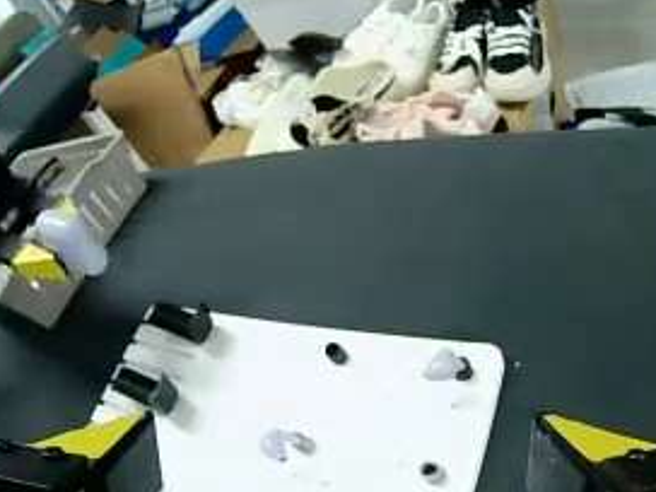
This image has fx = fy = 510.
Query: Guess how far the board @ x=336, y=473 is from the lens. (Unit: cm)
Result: Around 26.3 cm.
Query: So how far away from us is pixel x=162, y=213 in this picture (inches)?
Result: Around 21.4 in.
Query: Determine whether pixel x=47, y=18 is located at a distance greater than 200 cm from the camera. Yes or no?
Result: Yes.
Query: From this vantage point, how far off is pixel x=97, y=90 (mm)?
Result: Around 1698 mm.
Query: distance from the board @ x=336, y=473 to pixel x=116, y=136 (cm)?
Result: Around 46.7 cm.
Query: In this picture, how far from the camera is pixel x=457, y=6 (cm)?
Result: Around 100.2 cm.
